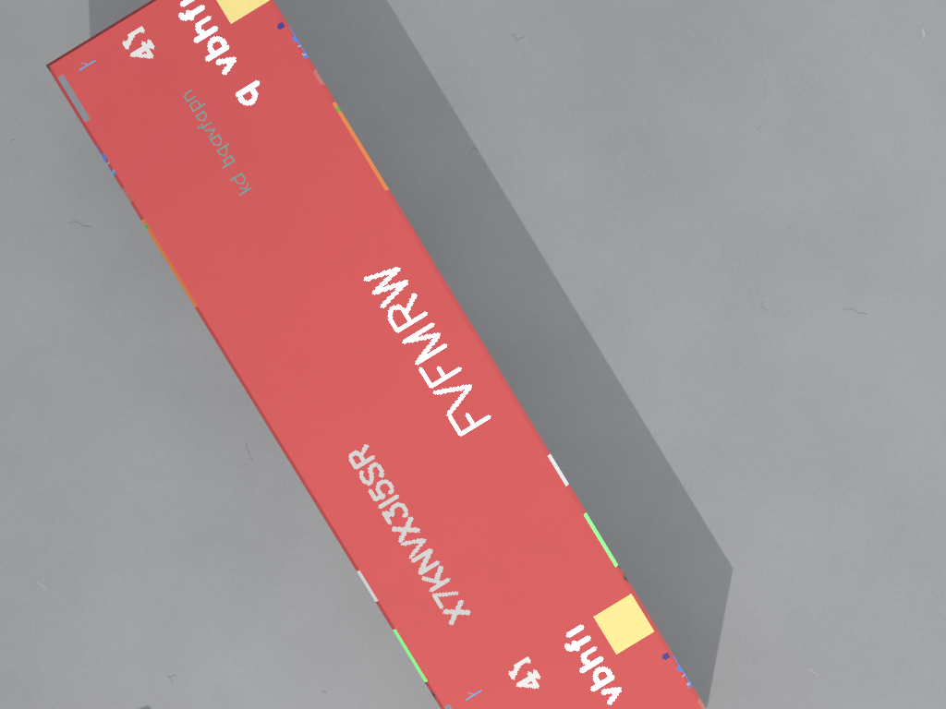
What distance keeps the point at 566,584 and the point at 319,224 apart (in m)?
0.090

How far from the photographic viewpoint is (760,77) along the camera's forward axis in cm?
32.8

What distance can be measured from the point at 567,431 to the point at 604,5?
0.323 feet

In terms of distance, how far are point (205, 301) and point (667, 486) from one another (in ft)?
0.375

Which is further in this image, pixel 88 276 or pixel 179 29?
pixel 88 276

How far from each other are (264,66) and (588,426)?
10.9 cm

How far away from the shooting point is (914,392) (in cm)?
33.0

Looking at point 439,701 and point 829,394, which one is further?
point 829,394

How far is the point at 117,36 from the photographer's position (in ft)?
0.959

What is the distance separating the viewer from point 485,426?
294 mm

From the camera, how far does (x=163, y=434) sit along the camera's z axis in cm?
33.0

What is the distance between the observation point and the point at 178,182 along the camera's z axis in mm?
293

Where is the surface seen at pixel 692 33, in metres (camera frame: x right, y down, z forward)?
(0.050, -0.074, 0.328)

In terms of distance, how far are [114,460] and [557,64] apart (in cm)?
13.7

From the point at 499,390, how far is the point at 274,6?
0.299 feet

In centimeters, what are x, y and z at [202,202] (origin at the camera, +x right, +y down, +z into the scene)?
(-5.5, -3.1, 29.3)

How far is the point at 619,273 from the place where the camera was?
329 mm

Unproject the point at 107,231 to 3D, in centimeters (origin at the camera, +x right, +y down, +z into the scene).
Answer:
(-8.4, -2.8, 32.9)

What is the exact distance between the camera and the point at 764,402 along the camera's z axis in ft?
1.082

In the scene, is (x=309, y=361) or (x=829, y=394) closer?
(x=309, y=361)

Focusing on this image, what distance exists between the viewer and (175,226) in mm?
293
